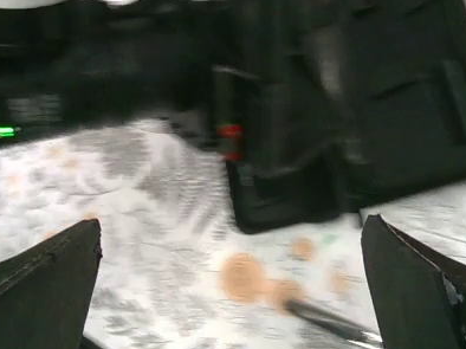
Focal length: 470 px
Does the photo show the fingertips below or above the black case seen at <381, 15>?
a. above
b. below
b
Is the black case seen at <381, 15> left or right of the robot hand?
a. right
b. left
a
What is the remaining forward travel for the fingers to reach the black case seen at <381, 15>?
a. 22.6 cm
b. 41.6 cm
a
